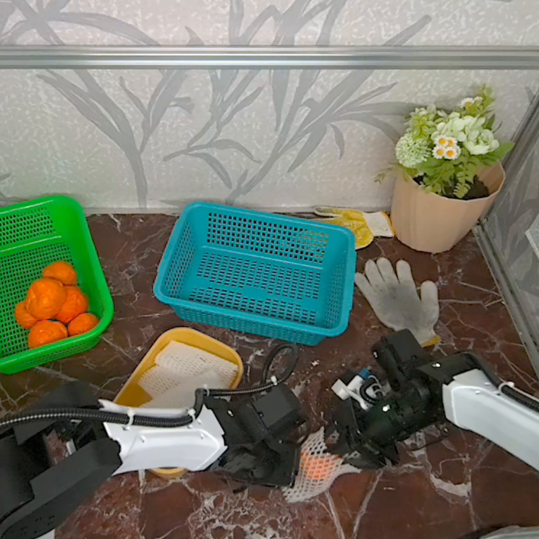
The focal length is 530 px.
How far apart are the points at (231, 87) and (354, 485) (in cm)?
74.3
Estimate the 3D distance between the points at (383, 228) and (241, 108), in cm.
41.6
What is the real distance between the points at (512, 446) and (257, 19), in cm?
75.8
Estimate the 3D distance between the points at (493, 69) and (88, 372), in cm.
94.8
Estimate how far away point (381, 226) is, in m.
1.188
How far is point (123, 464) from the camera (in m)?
0.467
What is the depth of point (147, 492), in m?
0.844
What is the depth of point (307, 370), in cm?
97.9
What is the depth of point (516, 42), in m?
0.962
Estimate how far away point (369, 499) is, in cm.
83.5
